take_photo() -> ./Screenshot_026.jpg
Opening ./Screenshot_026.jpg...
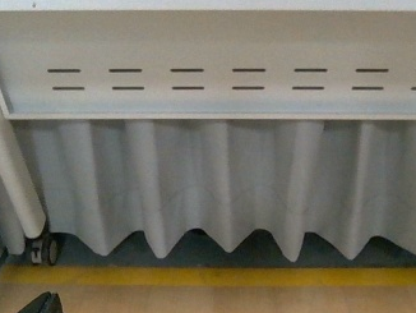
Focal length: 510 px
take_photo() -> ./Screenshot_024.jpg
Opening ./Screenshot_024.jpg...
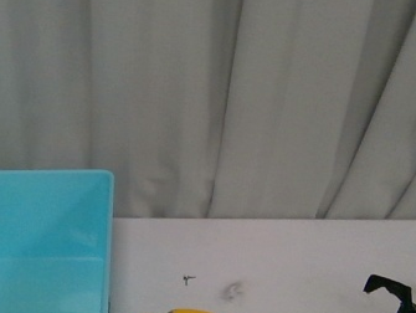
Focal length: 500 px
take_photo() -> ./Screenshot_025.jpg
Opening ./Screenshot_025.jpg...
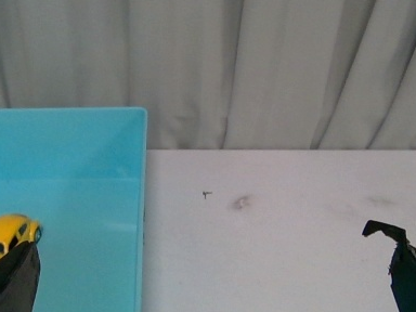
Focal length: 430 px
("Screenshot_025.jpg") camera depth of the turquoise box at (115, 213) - 499 millimeters
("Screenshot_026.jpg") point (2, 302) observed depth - 848 millimeters
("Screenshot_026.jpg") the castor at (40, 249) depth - 934 millimeters
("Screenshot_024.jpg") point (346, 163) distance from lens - 582 millimeters
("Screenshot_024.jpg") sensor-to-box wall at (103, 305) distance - 320 millimeters
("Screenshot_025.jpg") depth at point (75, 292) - 396 millimeters
